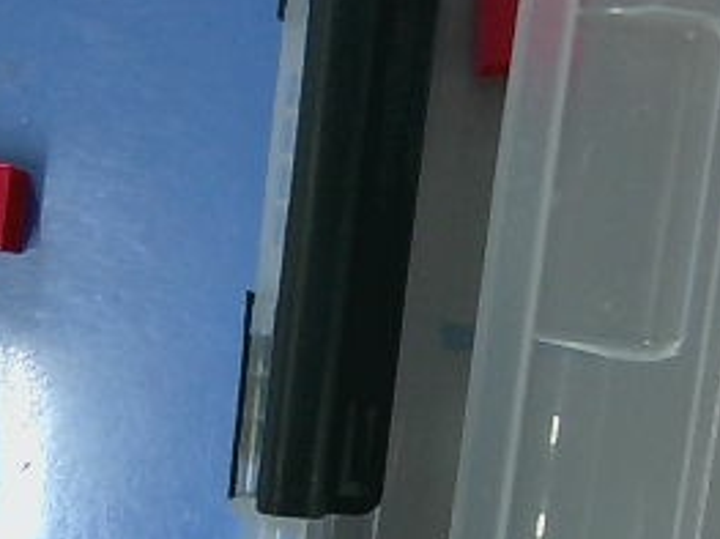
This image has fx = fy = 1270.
Which would the camera see as farther away: point [50, 502] or point [412, 192]? Answer: point [50, 502]
Of point [329, 480] and point [179, 291], which is a longer way from the camera? Answer: point [179, 291]
Which has more distance from the camera: point [310, 452] or point [121, 373]? Answer: point [121, 373]
Checking: how far is point [12, 34] from my camera right now? No need to be exact. Don't use digits. Answer: four hundred seventy-nine millimetres
Say how far point [179, 291] is from point [50, 502]. No need to be exact. Don't use digits. Answer: ninety-five millimetres
